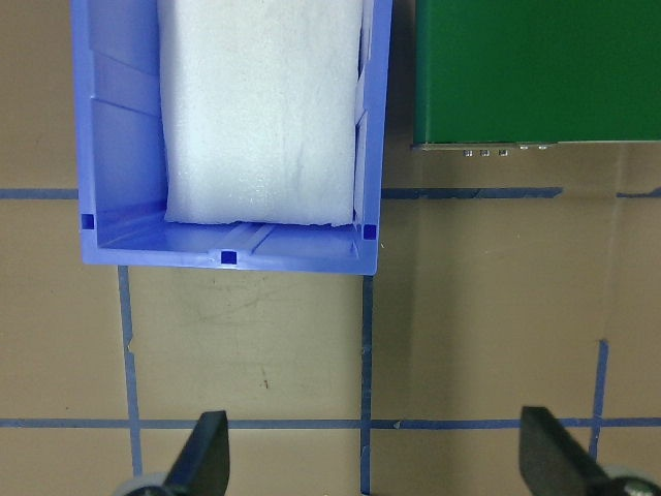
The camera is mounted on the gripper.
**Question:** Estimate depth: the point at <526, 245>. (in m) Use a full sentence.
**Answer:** The point at <526, 245> appears at a camera distance of 0.465 m.

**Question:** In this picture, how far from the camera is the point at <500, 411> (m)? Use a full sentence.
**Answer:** Measured from the camera, the point at <500, 411> is 0.494 m away.

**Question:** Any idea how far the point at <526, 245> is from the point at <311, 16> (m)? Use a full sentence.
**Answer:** The estimated distance from the point at <311, 16> to the point at <526, 245> is 0.287 m.

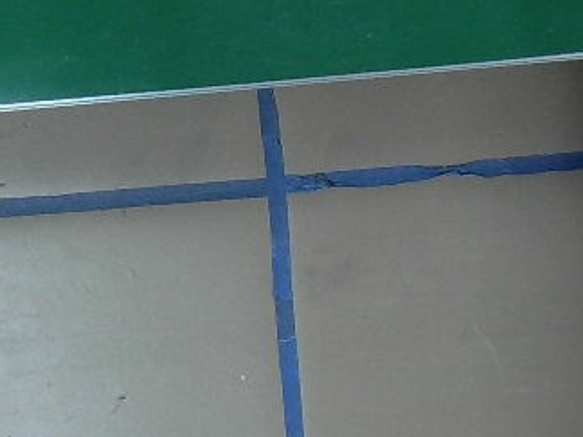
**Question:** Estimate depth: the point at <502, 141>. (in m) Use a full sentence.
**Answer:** The point at <502, 141> appears at a camera distance of 0.446 m.

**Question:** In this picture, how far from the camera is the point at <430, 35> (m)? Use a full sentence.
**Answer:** Measured from the camera, the point at <430, 35> is 0.371 m away.

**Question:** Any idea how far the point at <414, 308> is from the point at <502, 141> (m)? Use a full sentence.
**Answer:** The estimated distance from the point at <502, 141> to the point at <414, 308> is 0.101 m.

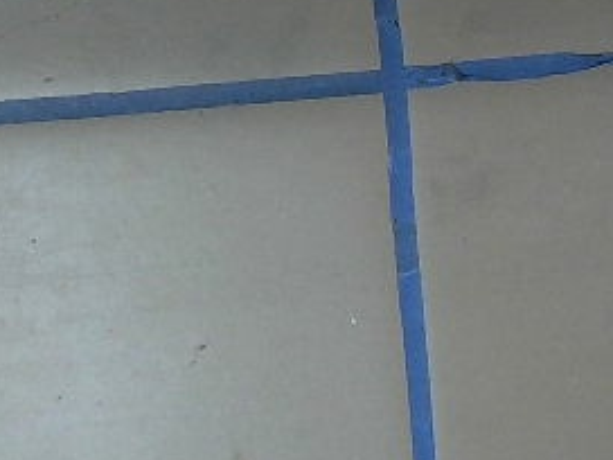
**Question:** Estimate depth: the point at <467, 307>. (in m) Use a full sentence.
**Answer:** The point at <467, 307> appears at a camera distance of 0.454 m.

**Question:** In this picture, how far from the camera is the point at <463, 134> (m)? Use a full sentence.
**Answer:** Measured from the camera, the point at <463, 134> is 0.441 m away.

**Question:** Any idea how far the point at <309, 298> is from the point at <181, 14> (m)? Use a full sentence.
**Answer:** The estimated distance from the point at <181, 14> to the point at <309, 298> is 0.133 m.

